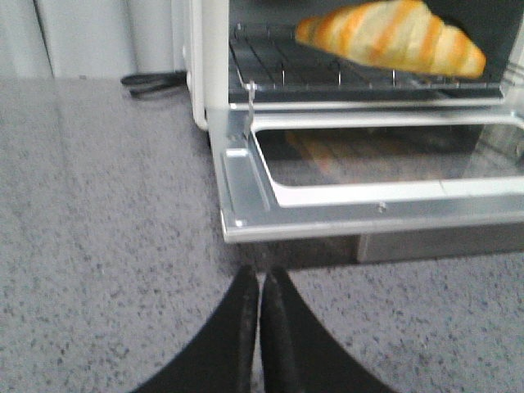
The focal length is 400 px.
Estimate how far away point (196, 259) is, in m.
0.22
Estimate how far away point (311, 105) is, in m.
0.33
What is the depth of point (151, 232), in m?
0.24
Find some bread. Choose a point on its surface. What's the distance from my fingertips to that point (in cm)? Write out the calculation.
Where the fingertips would meet: at (261, 295), depth ≈ 11.6 cm
Bread: at (397, 34), depth ≈ 29.0 cm
Ahead = object depth - fingertip depth = 29.0 - 11.6 = 17.4 cm
Right of the fingertips ≈ 9.7 cm
Down from the fingertips ≈ -13.7 cm
Straight-line distance = sqrt(ahead^2 + right^2 + down^2) = sqrt(17.4^2 + 9.7^2 + (-13.7)^2) = 24.2 cm
